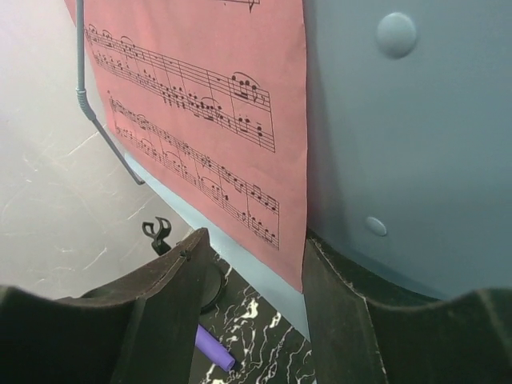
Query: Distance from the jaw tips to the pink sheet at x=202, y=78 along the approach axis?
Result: 3.4 centimeters
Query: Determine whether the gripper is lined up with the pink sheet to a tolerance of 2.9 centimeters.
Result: No
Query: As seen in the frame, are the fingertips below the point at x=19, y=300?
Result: No
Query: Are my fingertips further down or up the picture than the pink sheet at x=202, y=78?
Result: Down
